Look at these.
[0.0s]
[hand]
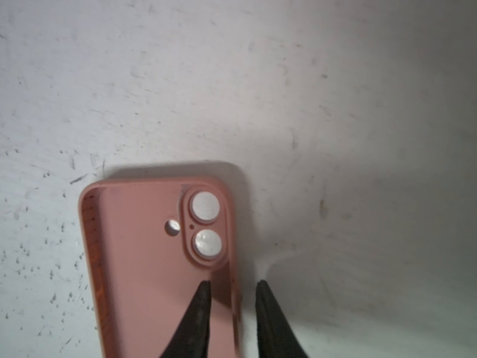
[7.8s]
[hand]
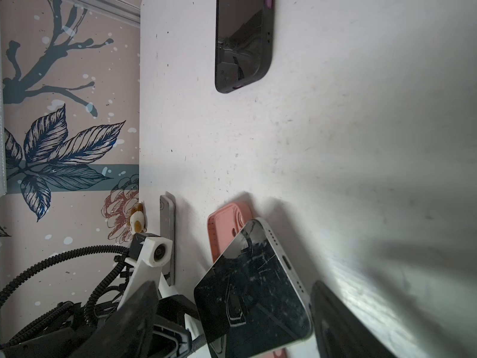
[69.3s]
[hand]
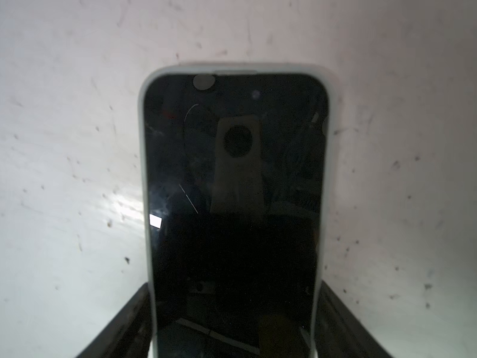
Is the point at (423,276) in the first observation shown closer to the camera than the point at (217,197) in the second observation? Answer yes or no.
Yes.
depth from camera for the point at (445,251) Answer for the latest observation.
About 3.9 in.
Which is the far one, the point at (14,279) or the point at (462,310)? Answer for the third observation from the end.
The point at (14,279).
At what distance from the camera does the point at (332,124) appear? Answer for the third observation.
About 3.5 in.
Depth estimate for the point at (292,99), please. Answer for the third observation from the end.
About 3.4 in.
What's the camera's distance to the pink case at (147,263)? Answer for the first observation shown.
About 4.0 in.
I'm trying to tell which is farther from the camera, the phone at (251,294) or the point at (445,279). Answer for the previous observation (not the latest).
The phone at (251,294).
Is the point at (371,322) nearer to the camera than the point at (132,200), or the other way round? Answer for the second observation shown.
The point at (371,322).
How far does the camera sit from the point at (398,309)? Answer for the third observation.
About 4.1 in.
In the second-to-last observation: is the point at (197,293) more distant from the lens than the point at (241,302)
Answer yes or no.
Yes.
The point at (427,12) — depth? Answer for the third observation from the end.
About 3.0 in.
